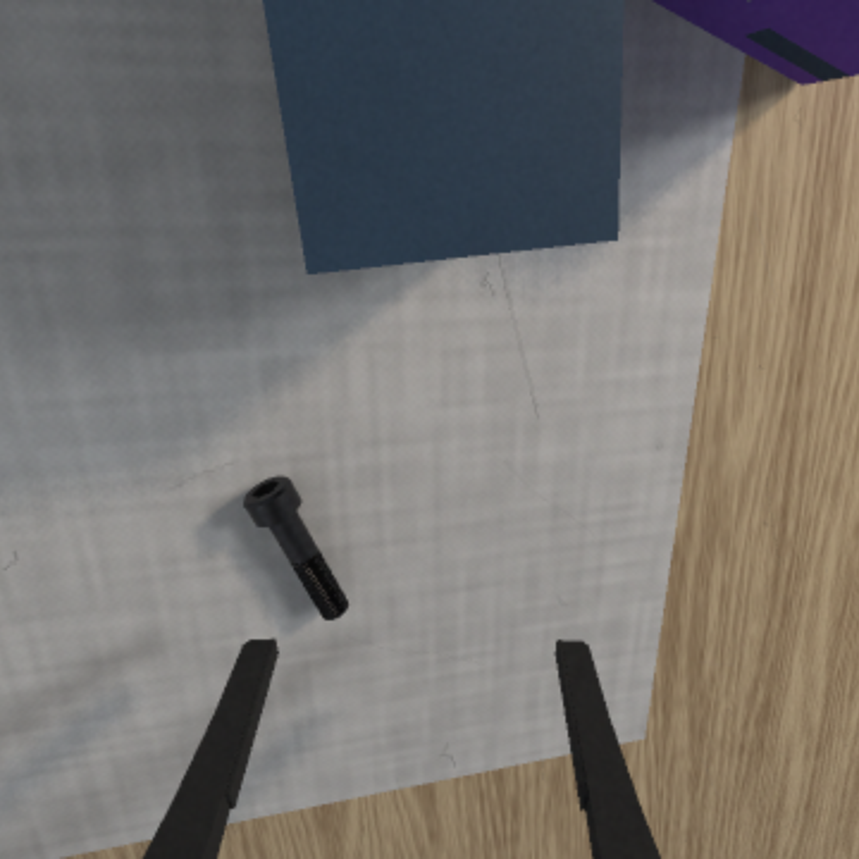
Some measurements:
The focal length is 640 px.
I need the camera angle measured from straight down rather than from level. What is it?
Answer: ~24 deg
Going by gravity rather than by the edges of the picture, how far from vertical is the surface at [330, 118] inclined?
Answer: ~90 deg
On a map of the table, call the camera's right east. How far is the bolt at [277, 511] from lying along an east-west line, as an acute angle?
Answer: ~68 deg
